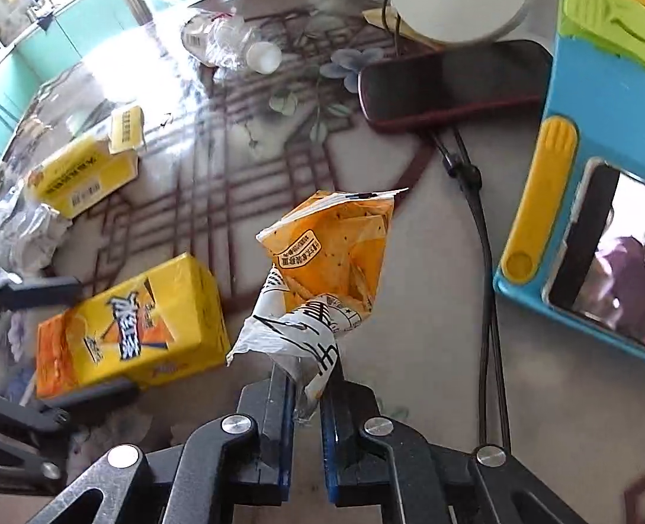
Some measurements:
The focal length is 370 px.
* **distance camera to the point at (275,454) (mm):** 74
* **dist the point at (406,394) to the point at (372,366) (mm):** 24
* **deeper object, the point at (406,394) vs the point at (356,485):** point at (406,394)
